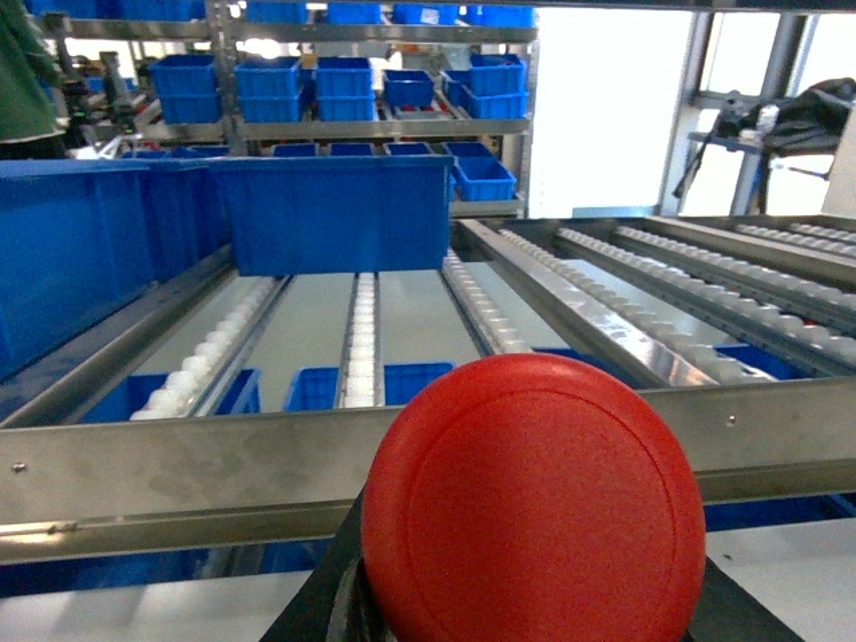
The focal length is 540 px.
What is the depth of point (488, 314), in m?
0.66
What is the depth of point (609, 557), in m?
0.06
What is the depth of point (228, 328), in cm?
59.7
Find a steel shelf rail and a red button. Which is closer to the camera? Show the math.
Steel shelf rail: pixel (174, 467), depth: about 34.2 cm
Red button: pixel (532, 506), depth: about 6.3 cm
Comparison: 6.3 < 34.2
Answer: red button
